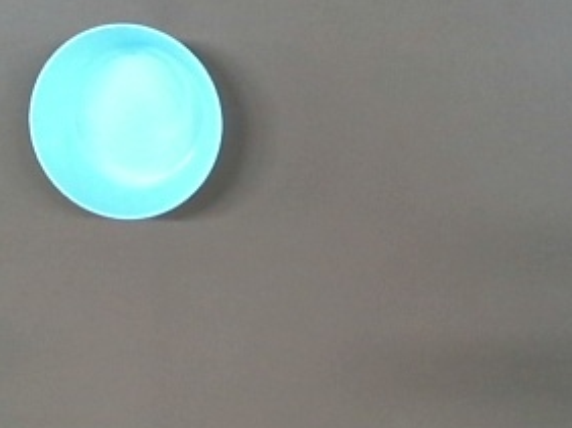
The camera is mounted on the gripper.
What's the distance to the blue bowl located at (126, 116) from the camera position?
0.522 m.
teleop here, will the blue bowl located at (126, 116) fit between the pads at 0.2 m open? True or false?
True.
